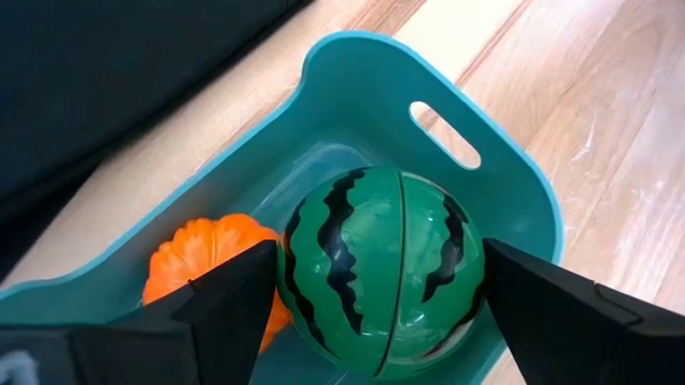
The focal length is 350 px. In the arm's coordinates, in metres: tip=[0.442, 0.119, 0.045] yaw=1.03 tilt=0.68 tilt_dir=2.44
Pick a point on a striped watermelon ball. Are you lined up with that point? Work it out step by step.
Striped watermelon ball: at (381, 260)
Where the gripper would land if it went straight down: (377, 252)
Gap right in the picture: about -0.005 m
Gap up in the picture: about -0.005 m
Picture right, in the arm's axes = (cos(yaw), sin(yaw)) = (cos(1.03), sin(1.03)) = (0.515, 0.857)
Picture up, in the arm's axes = (-sin(yaw), cos(yaw)) = (-0.857, 0.515)
Move = gap right * picture right + gap up * picture up = -0.005 * (0.515, 0.857) + (-0.005) * (-0.857, 0.515) = (0.002, -0.007) m
New position = tip + move = (0.442, 0.119) + (0.002, -0.007) = (0.444, 0.112) m
Distance to move = sqrt(0.002^2 + (-0.007)^2) = 0.007 m
Lined up (within 0.02 m)? 0.007 < 0.02, so yes
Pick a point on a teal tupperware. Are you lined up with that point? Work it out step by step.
Teal tupperware: at (344, 127)
Where the gripper would land if it went straight down: (377, 252)
Gap right in the picture: about -0.007 m
Gap up in the picture: about 0.061 m
Picture right, in the arm's axes = (cos(yaw), sin(yaw)) = (cos(1.03), sin(1.03)) = (0.515, 0.857)
Picture up, in the arm's axes = (-sin(yaw), cos(yaw)) = (-0.857, 0.515)
Move = gap right * picture right + gap up * picture up = -0.007 * (0.515, 0.857) + 0.061 * (-0.857, 0.515) = (-0.056, 0.025) m
New position = tip + move = (0.442, 0.119) + (-0.056, 0.025) = (0.386, 0.144) m
Distance to move = sqrt((-0.056)^2 + 0.025^2) = 0.061 m
Lined up (within 0.02 m)? 0.061 >= 0.02, so no
